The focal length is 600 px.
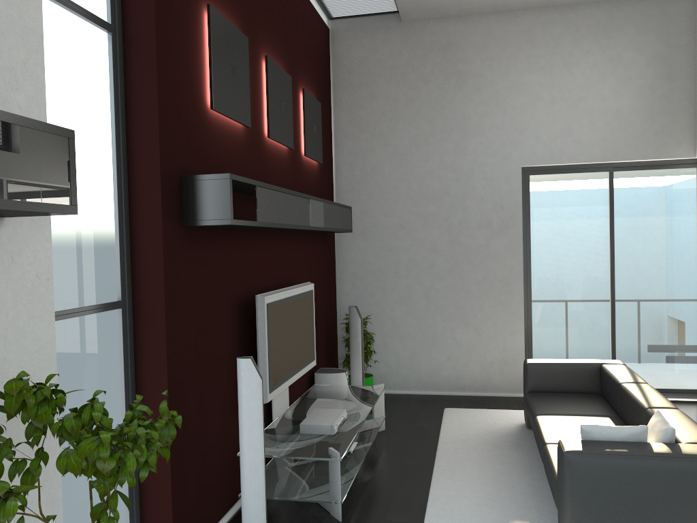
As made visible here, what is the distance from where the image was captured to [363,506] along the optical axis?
4.24 metres

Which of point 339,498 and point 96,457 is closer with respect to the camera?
point 96,457

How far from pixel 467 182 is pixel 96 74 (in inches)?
191

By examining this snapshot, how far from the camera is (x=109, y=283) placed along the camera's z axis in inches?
127

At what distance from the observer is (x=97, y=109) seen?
124 inches

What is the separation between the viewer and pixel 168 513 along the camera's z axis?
11.2 feet

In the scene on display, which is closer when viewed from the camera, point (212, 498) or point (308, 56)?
point (212, 498)

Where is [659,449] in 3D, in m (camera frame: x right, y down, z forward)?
(1.72, 1.04, 3.34)

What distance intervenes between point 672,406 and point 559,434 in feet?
2.62

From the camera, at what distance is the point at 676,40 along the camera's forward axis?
6.65 metres

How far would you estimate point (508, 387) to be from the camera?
7142mm

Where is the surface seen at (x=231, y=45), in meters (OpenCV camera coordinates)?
(-0.82, -1.51, 4.23)

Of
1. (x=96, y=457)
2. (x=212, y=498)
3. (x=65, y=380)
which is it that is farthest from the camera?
(x=212, y=498)

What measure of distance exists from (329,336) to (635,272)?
361 centimetres

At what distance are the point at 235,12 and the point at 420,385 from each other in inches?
187

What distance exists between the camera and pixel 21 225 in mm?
2308

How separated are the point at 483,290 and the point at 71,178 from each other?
569cm

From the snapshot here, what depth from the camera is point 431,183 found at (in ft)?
23.8

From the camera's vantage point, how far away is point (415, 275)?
288 inches

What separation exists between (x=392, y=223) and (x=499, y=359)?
2.07 m

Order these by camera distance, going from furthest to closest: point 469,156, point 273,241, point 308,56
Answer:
1. point 469,156
2. point 308,56
3. point 273,241

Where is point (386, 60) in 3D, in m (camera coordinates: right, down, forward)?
(0.47, -2.43, 7.30)

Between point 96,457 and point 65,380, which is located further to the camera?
point 65,380
